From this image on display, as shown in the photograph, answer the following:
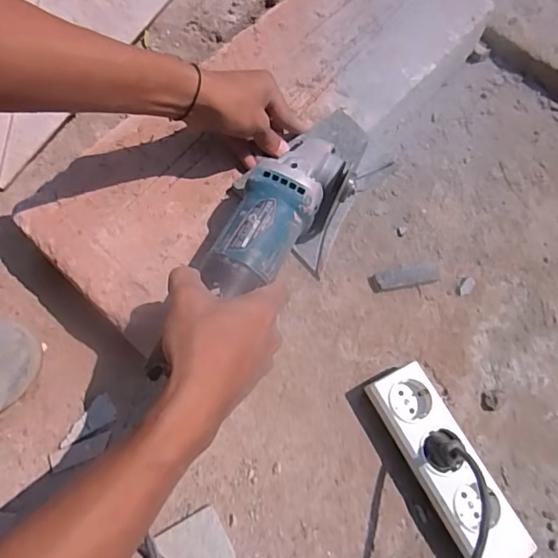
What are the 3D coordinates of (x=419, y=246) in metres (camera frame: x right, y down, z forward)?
(0.171, -0.042, 0.618)

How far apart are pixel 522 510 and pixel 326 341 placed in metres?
0.248

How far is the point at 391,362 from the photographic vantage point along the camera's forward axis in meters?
0.563

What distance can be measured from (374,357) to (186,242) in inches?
9.56

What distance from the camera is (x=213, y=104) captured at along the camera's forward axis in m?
0.415

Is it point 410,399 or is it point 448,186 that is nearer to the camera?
point 410,399

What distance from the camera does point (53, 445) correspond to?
50.3 centimetres

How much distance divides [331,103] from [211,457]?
0.395 m

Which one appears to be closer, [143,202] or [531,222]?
[143,202]

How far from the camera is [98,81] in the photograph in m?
0.350

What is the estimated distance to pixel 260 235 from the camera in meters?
0.400

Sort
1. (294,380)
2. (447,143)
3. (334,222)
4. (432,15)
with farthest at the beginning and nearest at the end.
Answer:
(447,143) > (432,15) > (294,380) > (334,222)

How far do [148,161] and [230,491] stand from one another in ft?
1.107

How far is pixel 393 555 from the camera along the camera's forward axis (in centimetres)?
49.8

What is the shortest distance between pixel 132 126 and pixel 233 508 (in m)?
0.397

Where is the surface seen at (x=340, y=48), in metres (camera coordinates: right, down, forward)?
(0.072, -0.274, 0.579)

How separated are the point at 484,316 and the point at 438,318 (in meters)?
0.054

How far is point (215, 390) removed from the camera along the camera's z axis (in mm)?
315

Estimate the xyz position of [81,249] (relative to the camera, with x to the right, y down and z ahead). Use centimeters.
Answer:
(-18.8, -2.9, 47.0)

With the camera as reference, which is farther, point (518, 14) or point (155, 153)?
point (518, 14)

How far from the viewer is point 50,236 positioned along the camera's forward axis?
1.552 feet

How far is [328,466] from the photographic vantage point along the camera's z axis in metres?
0.520

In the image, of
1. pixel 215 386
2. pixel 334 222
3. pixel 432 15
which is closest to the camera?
pixel 215 386
